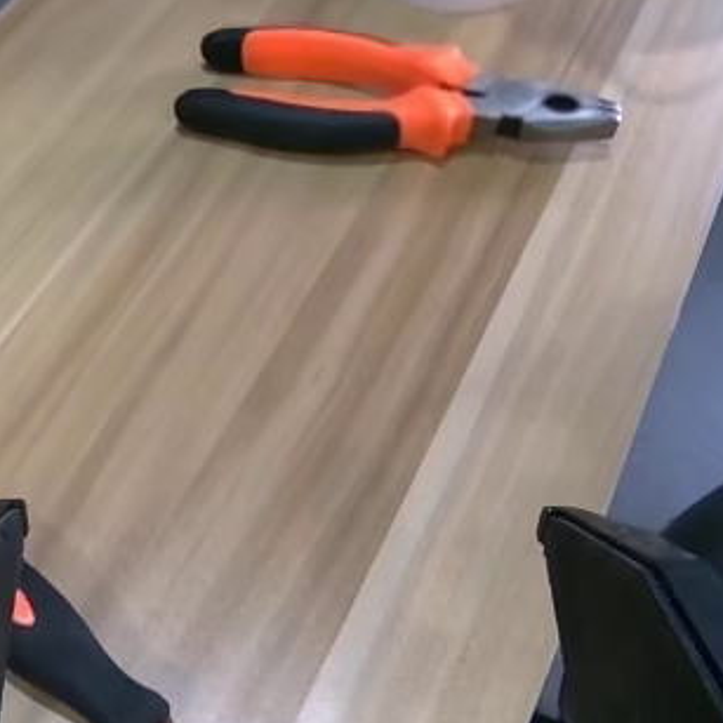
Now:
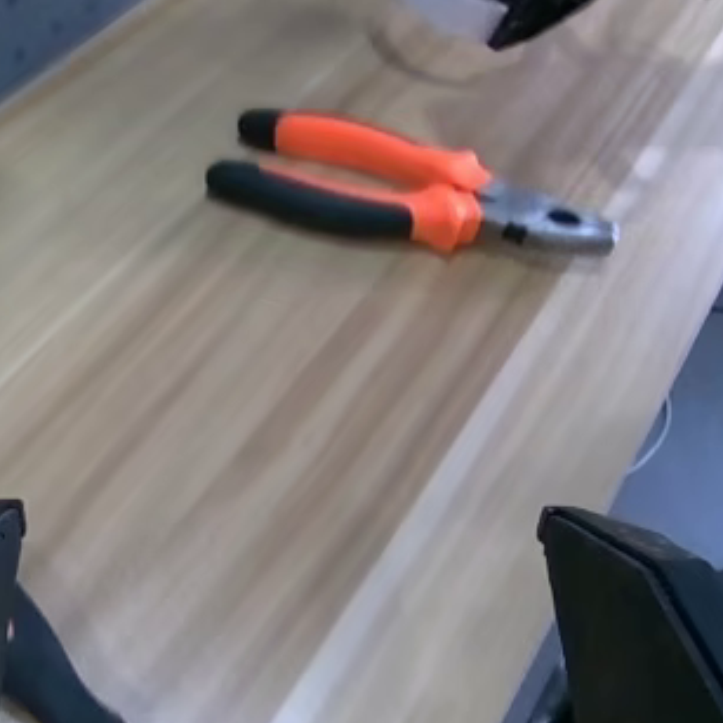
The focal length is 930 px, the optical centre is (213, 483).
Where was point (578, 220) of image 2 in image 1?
[576, 103]
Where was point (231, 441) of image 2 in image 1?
[238, 387]
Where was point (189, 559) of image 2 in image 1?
[210, 516]
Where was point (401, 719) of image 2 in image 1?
[452, 656]
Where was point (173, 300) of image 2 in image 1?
[157, 245]
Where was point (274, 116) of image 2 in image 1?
[239, 35]
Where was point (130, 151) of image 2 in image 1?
[92, 93]
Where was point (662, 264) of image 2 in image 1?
[671, 139]
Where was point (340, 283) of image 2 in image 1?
[331, 204]
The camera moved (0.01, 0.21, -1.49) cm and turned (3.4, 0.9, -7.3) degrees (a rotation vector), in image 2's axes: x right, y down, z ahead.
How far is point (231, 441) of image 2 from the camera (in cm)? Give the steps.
Same point in image 1: (238, 387)
Lens distortion: small
Corrected for the turn = (238, 387) rotated by (-3.4, -0.9, 7.3) degrees = (232, 445)
Parallax in y = 445 − 441 = 4 px, too small to triangulate
Estimated depth ≈ 30.3 cm
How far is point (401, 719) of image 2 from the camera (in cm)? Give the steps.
Same point in image 1: (452, 656)
Lens distortion: small
Corrected for the turn = (452, 656) rotated by (-3.4, -0.9, 7.3) degrees = (412, 741)
Parallax in y = 741 − 719 = 22 px
Pixels from centre = 741 − 483 = 258 px
Depth = (focal length × move down − pixels from centre × move ahead) / parallax = (930 × 0.21 − 258 × (-1.49)) / 22 = (195.3 − (-384.42)) / 22 = 579.72 / 22 = 26.4 cm
